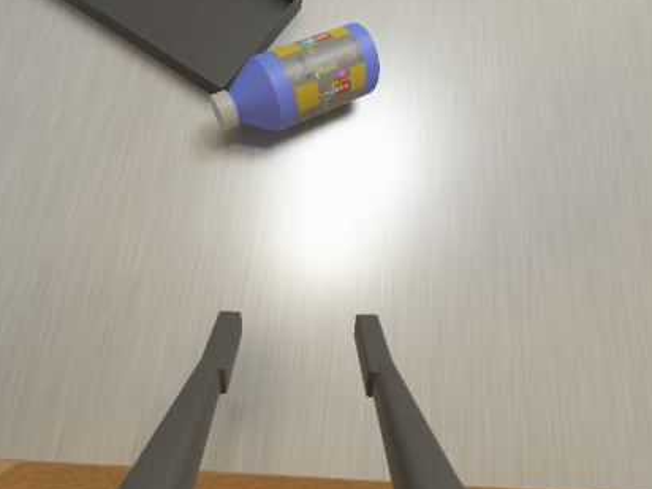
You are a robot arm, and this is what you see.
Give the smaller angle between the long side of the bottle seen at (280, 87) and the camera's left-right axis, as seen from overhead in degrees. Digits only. 30
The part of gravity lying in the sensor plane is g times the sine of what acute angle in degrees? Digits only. 18
